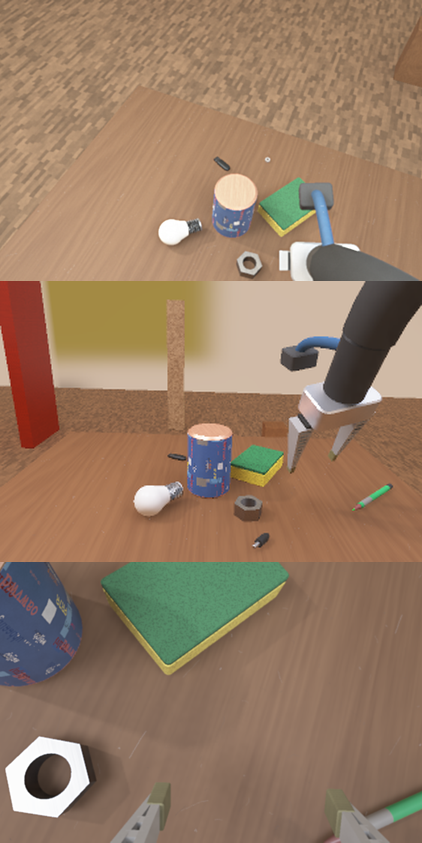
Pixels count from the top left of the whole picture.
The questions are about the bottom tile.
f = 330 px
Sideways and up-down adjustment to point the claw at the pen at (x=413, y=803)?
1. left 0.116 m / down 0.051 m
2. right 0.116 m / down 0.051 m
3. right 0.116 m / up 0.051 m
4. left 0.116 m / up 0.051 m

2

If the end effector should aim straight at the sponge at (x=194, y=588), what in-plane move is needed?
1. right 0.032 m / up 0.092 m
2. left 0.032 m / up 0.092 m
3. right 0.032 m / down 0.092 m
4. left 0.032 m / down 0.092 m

2

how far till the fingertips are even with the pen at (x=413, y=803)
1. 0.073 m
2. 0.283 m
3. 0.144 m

1

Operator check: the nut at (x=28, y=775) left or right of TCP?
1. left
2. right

1

